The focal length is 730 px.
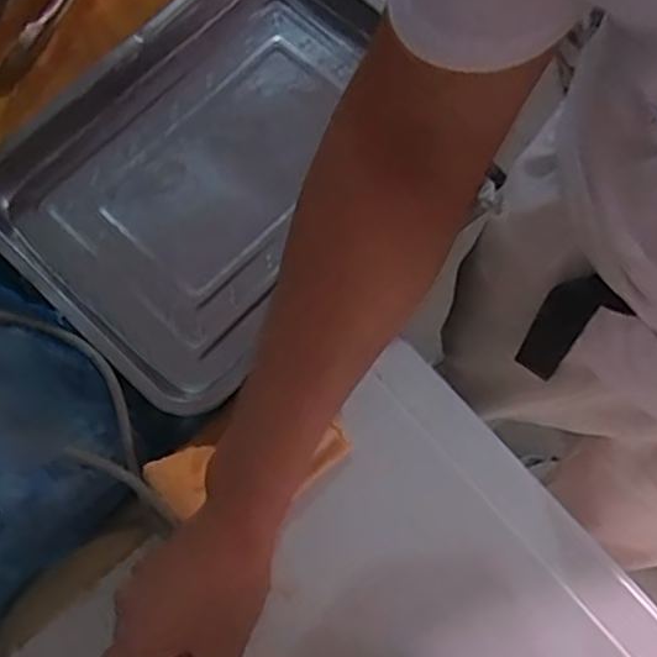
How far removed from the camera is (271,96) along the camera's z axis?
679mm

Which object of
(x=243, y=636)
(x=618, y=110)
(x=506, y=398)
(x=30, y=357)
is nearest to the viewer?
(x=618, y=110)

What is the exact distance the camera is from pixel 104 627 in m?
0.550

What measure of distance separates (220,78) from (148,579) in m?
0.456

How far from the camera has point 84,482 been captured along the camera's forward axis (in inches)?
19.71

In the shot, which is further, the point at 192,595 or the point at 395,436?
the point at 395,436

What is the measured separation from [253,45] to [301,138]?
114 millimetres

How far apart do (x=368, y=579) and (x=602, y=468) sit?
1.268 feet

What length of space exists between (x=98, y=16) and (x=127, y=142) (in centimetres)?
15.6

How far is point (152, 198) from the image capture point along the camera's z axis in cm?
64.1

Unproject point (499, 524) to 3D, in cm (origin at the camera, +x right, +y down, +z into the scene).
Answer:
(13.5, 15.5, 58.5)

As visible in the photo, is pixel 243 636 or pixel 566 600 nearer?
pixel 243 636

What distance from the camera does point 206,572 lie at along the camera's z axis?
0.436m

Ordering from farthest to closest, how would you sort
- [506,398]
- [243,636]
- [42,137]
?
[506,398] → [42,137] → [243,636]

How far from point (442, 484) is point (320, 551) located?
0.111 meters

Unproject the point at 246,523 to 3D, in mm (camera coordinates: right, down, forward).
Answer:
(-50, 118, 440)

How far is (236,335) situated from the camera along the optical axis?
605 mm

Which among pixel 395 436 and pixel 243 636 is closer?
pixel 243 636

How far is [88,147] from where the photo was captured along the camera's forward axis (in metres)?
0.645

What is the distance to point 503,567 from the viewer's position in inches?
22.85

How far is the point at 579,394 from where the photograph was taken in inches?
23.91

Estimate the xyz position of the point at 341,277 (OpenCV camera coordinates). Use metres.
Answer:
(0.007, -0.030, 0.426)

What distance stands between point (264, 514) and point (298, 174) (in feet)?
1.060
